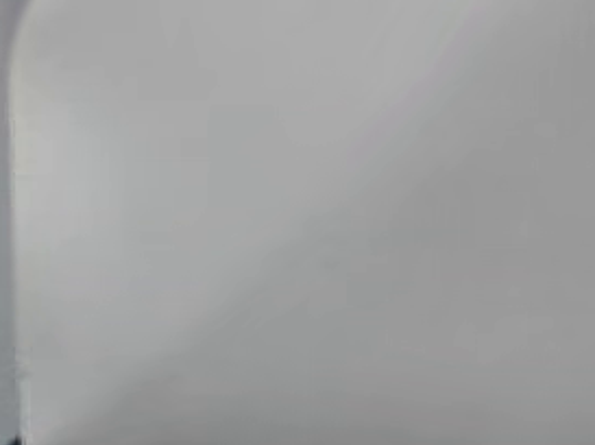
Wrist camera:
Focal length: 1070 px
Depth of the eraser located at x=347, y=291 from the viewer?
1) 0.302 metres
2) 0.138 metres
3) 0.204 metres
4) 0.094 metres
4
Compute the norm of the vector from the spot at pixel x=245, y=339 to the eraser located at x=347, y=291.
0.010 metres
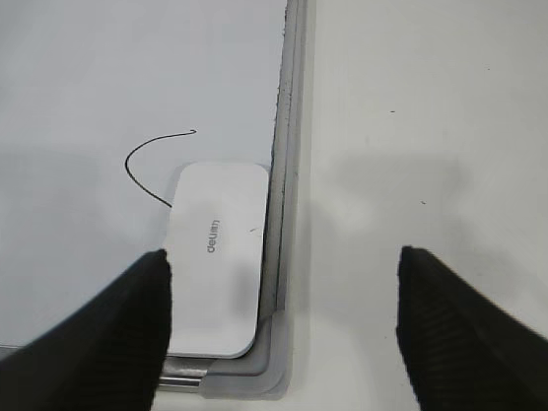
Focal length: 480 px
Depth of the eraser located at x=218, y=257 from the viewer?
1) 0.293 metres
2) 1.009 metres
3) 0.544 metres
1
Compute the norm of the vector from the spot at pixel x=158, y=130 to the eraser located at x=218, y=257.
1) 0.294 metres
2) 0.148 metres
3) 0.584 metres
4) 0.075 metres
2
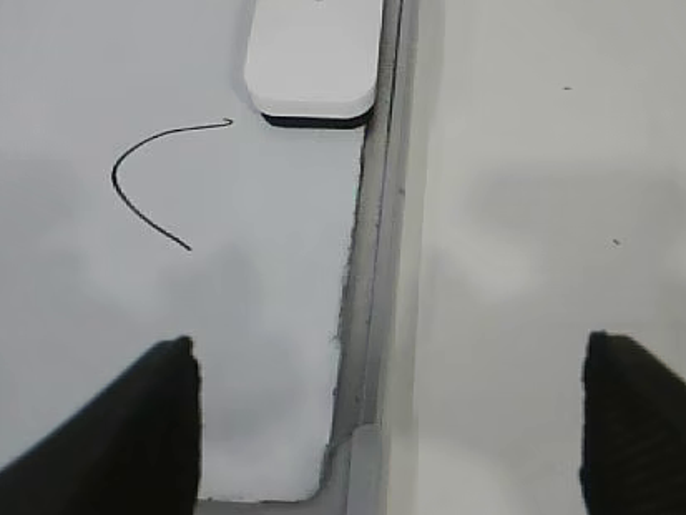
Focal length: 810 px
Depth of the eraser located at x=316, y=22 from the viewer?
1) 0.121 metres
2) 0.215 metres
3) 0.381 metres
3
Compute the norm of the vector from the eraser located at x=316, y=22 to the spot at pixel x=82, y=215.
1) 0.202 metres
2) 0.298 metres
3) 0.138 metres
3
